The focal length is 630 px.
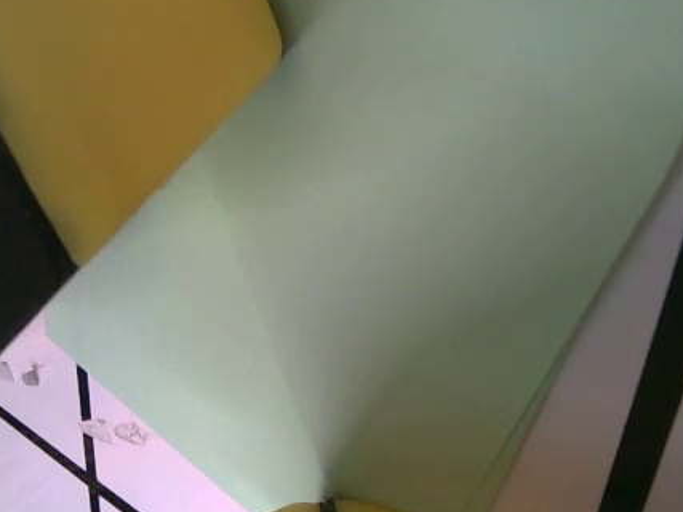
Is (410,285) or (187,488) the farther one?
(187,488)

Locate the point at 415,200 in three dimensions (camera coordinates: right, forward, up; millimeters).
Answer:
(8, 72, 6)

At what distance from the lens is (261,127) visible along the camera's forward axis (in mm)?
83

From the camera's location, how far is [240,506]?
0.344ft

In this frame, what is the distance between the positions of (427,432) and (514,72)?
4.3 centimetres

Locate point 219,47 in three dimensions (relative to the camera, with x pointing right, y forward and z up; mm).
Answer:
(-12, 65, 21)

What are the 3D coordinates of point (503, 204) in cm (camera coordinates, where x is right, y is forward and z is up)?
(1.7, 6.6, 0.5)

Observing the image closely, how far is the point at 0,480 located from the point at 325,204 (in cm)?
14.8

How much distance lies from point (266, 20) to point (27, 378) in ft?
0.36

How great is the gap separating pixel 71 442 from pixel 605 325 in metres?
0.12

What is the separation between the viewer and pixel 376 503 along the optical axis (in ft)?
0.28

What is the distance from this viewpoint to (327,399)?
0.286ft

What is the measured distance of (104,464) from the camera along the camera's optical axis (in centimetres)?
13.0

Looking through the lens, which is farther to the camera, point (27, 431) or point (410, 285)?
point (27, 431)

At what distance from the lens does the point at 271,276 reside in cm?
8.8

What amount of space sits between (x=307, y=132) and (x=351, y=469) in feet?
0.15

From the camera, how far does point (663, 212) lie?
5.7 centimetres

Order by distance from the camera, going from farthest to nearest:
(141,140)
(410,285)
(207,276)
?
(207,276) > (410,285) > (141,140)

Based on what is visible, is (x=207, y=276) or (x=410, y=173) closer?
(x=410, y=173)

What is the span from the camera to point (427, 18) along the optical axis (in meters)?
0.07

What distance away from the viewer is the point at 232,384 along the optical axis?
0.10 m

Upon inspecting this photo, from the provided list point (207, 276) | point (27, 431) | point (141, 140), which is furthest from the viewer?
point (27, 431)

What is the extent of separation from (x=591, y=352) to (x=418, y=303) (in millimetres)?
20
